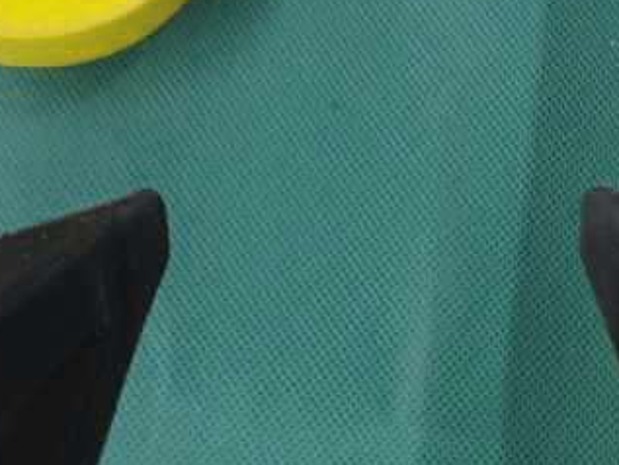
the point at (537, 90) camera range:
0.255 metres
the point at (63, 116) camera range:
0.246 metres
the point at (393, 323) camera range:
0.243 metres
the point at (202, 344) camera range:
0.239 metres
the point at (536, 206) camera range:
0.250 metres
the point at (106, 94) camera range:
0.247 metres
